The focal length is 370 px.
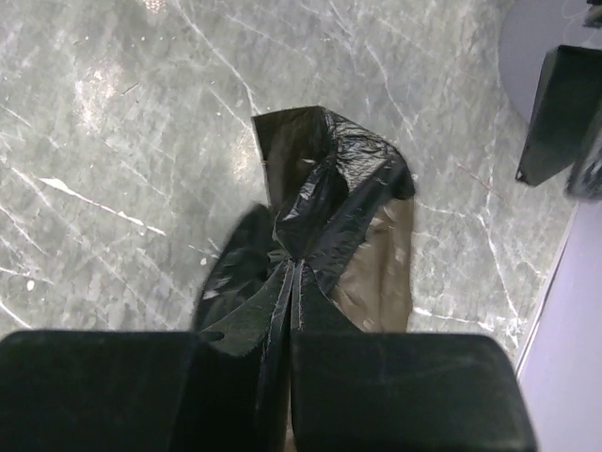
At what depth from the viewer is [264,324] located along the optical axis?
84 millimetres

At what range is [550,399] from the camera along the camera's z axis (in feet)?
1.647

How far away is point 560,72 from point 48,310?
1.355 feet

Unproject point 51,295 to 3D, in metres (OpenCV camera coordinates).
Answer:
(-0.222, 0.061, 0.316)

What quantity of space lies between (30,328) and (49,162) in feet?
0.466

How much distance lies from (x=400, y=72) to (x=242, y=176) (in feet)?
0.724

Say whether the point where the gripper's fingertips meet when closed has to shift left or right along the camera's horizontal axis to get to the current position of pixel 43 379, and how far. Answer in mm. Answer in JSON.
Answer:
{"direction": "left", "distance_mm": 17}

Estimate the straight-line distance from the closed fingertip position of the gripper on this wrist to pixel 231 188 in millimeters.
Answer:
232

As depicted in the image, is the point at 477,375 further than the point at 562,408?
No

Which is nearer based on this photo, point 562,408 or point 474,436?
point 474,436

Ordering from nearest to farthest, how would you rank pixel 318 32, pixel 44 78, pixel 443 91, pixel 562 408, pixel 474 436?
pixel 474 436
pixel 44 78
pixel 318 32
pixel 443 91
pixel 562 408

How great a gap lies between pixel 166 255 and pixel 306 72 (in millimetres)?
232

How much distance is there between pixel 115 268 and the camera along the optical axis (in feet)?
1.090

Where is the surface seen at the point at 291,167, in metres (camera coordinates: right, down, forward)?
(-0.008, -0.027, 0.179)

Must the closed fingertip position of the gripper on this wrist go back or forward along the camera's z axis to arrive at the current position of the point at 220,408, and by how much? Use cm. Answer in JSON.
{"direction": "back", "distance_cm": 10.4}

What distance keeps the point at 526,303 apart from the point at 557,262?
0.272ft

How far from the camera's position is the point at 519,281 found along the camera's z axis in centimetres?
51.3

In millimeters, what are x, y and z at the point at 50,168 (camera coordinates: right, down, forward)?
(-218, -47, 310)

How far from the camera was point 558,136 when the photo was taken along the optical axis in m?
0.211

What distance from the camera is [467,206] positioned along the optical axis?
47.1cm

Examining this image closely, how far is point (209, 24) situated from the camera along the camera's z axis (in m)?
0.347

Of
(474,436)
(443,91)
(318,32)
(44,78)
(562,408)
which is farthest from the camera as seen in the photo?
(562,408)

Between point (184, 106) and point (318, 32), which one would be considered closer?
point (184, 106)

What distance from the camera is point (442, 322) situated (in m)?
0.469

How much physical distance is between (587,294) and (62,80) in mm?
673

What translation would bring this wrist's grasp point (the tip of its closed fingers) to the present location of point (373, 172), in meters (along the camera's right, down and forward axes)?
(0.038, -0.044, 0.036)

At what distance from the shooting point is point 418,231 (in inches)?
17.58
